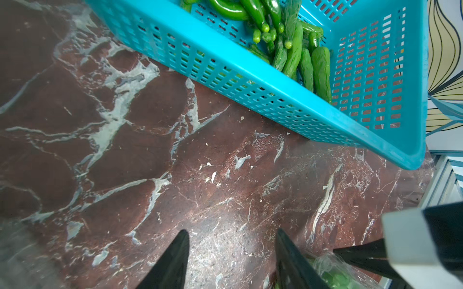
* **the teal basket at x=375, y=32 along-axis offset from the gripper tips:** 0.205 metres
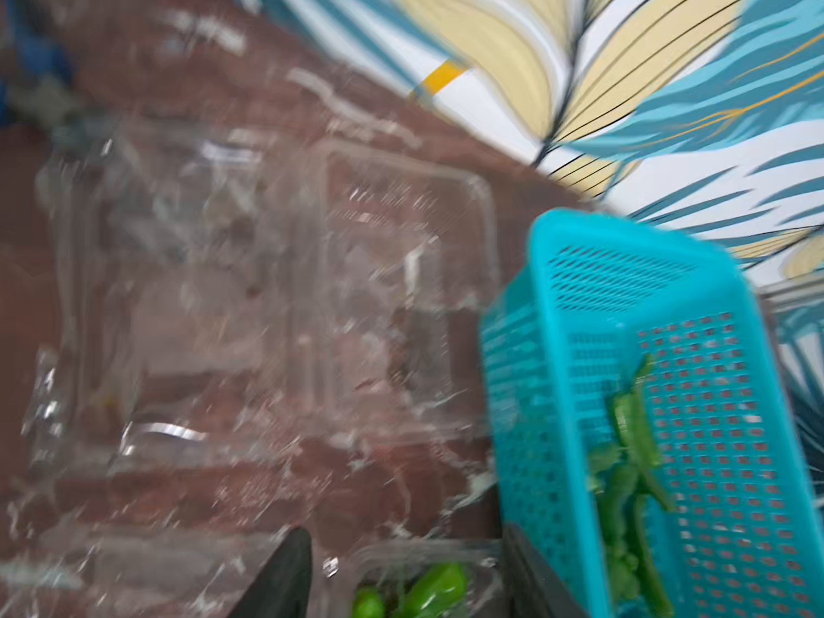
* **the green pepper at x=654, y=593 along-axis offset from the gripper tips:** 0.117 metres
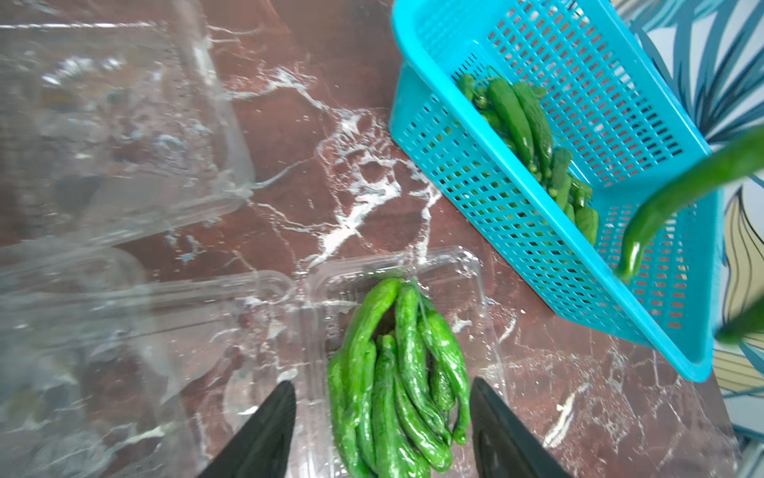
* **the green pepper at x=436, y=332 along-axis offset from the gripper tips:** 0.086 metres
